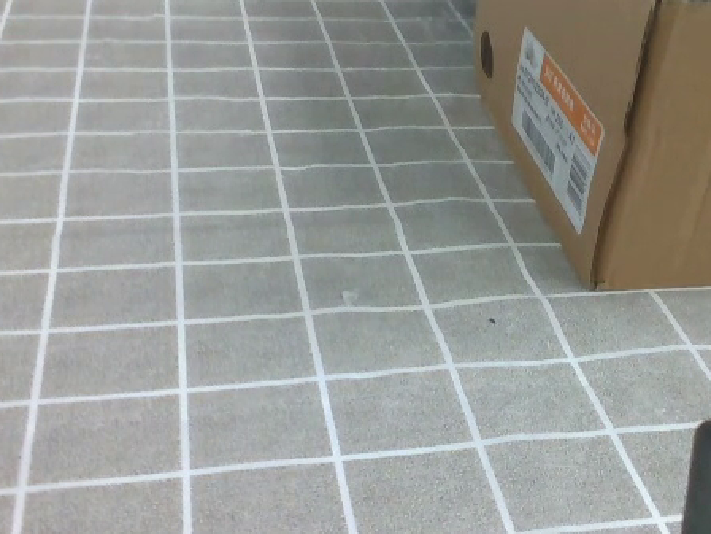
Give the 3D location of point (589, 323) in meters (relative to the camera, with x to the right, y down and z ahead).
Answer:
(0.093, 0.022, 0.376)

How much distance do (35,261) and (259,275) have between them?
0.089m

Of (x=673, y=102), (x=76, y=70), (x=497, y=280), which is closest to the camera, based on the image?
(x=673, y=102)

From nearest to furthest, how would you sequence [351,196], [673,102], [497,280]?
[673,102], [497,280], [351,196]

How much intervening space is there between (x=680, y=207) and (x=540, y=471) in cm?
13.0

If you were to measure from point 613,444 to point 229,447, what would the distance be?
0.128m

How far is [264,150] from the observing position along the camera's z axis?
48.3cm

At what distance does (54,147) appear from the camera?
1.555 feet

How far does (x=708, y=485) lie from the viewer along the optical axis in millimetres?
104

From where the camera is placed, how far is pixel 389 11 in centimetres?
65.3

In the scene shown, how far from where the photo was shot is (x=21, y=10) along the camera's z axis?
24.23 inches

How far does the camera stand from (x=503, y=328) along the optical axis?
0.372 meters

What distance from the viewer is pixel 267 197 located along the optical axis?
446 millimetres

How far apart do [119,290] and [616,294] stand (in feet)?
0.655

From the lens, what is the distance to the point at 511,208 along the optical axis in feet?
1.470

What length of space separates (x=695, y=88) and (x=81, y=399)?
0.787 feet

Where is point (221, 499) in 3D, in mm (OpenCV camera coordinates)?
(-41, 71, 295)

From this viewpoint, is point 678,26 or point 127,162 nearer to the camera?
point 678,26

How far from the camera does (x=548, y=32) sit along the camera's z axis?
0.431 meters

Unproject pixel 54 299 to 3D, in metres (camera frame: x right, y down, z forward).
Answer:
(-0.114, 0.013, 0.375)

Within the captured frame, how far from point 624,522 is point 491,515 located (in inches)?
1.63

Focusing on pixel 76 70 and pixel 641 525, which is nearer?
pixel 641 525

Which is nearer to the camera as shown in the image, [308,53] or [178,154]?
[178,154]
